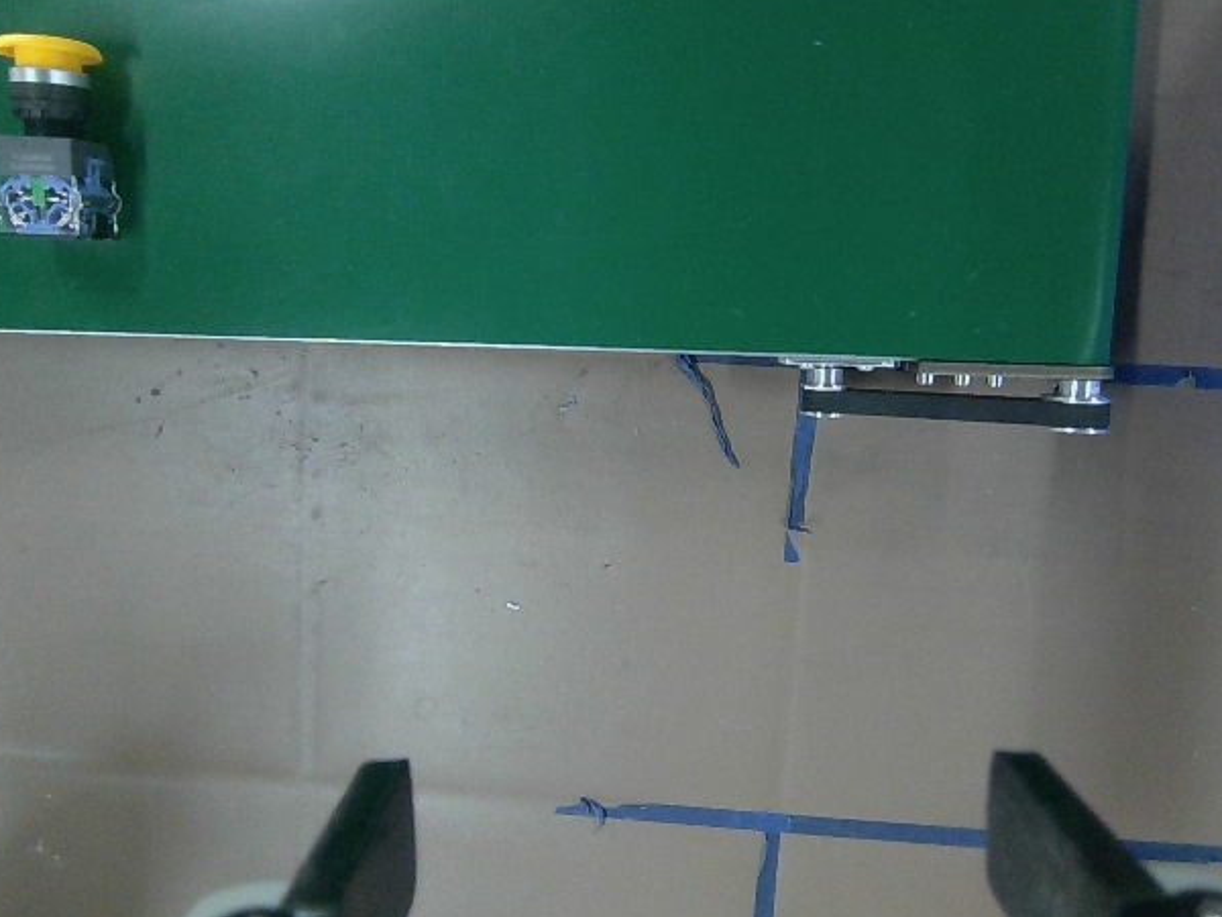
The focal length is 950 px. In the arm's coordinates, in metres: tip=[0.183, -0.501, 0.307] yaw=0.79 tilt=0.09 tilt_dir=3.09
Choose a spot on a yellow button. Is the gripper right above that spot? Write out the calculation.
Yellow button: pixel (31, 49)
Going straight down, the gripper lands at: (689, 522)
Error right in the image ≈ -0.261 m
Error up in the image ≈ 0.210 m
Image right, in the arm's axes = (cos(yaw), sin(yaw)) = (cos(0.79), sin(0.79)) = (0.704, 0.710)
Image up, in the arm's axes = (-sin(yaw), cos(yaw)) = (-0.710, 0.704)
Move = error right · image right + error up · image up = -0.261 · (0.704, 0.710) + 0.210 · (-0.710, 0.704) = (-0.333, -0.037) m
Goal = tip + move = (0.183, -0.501) + (-0.333, -0.037) = (-0.150, -0.538) m
Length of the move = √((-0.333)² + (-0.037)²) = 0.335 m
Lined up (within 0.02 m)? 0.335 ≥ 0.02, so no
